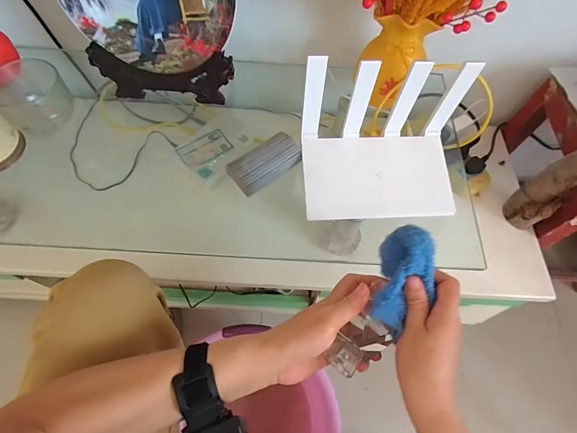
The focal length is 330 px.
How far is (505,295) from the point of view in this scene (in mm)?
621

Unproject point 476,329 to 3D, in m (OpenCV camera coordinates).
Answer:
(0.481, 0.290, 0.847)

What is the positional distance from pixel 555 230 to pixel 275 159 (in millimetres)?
524

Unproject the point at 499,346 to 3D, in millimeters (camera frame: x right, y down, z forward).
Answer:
(537, 332, 844)

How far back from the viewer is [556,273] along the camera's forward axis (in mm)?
829

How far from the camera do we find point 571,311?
118.5 centimetres

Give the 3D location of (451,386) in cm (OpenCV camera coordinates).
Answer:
(14.6, 15.2, 29.6)

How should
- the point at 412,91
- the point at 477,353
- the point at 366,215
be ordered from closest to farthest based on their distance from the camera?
the point at 412,91 → the point at 366,215 → the point at 477,353

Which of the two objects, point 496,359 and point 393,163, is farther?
point 496,359

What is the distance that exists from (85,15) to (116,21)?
0.04m

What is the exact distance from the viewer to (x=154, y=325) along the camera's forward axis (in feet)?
1.26

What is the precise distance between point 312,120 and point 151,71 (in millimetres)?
278

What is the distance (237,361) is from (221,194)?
15.87 inches

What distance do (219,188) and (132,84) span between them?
0.23 m

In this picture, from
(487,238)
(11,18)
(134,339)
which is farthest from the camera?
(487,238)

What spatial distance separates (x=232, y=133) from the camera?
2.174 ft

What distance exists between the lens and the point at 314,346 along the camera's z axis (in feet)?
1.05

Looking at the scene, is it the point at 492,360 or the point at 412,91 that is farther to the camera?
the point at 492,360

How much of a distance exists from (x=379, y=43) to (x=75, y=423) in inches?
23.38

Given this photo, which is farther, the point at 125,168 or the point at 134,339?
the point at 125,168

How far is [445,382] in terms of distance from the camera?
295 mm

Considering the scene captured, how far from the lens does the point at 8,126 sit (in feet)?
1.59

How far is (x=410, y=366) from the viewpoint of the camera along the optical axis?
0.30 metres
